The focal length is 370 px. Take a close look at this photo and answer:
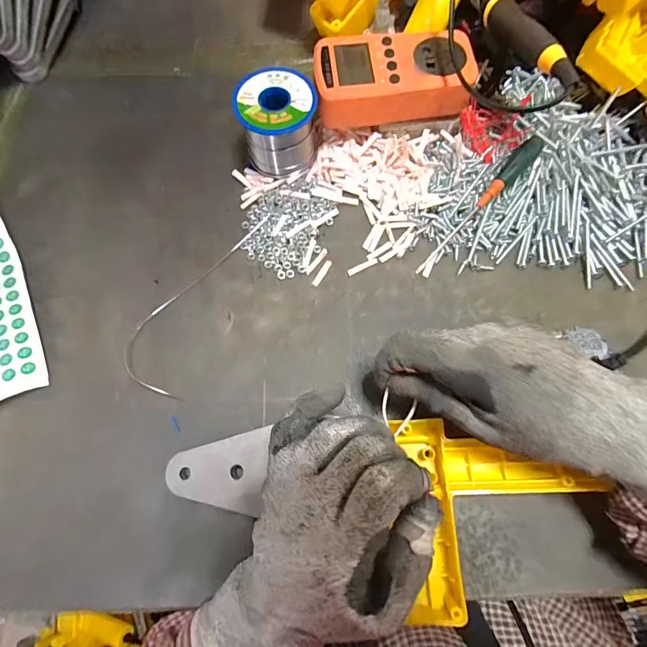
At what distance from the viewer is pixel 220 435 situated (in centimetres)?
26.8

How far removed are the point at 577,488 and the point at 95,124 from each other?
49.2 cm

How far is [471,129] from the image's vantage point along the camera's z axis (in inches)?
13.12

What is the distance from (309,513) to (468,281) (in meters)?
0.23

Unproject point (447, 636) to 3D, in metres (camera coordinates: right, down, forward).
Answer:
(0.113, 0.286, 0.338)

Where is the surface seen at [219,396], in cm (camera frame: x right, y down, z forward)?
(-7.8, 5.5, 27.9)

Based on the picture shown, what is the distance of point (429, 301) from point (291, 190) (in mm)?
155

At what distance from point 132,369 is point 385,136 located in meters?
0.29

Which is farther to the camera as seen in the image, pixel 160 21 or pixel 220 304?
pixel 160 21

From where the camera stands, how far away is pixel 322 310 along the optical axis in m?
0.30

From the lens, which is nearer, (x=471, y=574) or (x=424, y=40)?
(x=471, y=574)

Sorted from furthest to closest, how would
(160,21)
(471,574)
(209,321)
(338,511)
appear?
(160,21), (209,321), (471,574), (338,511)

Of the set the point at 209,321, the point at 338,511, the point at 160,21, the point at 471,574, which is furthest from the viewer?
the point at 160,21

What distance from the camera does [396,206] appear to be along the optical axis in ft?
1.07

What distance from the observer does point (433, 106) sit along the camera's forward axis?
11.97 inches

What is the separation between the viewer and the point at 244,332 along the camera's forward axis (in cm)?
29.8

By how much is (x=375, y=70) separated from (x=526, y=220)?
0.584 ft

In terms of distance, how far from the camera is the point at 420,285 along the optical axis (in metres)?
0.31

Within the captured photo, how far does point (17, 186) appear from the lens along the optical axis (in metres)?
0.33

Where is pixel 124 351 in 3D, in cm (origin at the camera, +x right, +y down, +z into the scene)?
(-15.6, 2.2, 28.9)

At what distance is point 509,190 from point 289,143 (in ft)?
0.64

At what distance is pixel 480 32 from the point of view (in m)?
0.34
